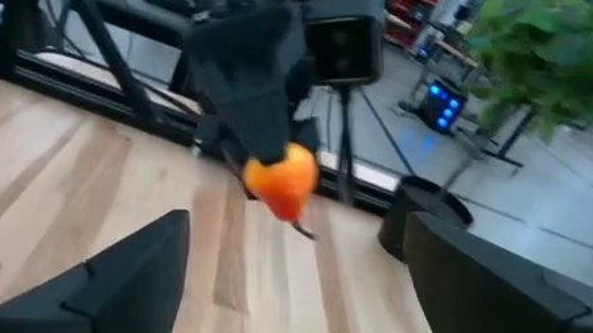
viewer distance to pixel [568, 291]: 68 mm
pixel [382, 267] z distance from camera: 626 mm
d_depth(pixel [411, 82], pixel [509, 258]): 5481 mm
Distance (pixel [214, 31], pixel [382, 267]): 499 mm
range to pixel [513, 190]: 4248 mm
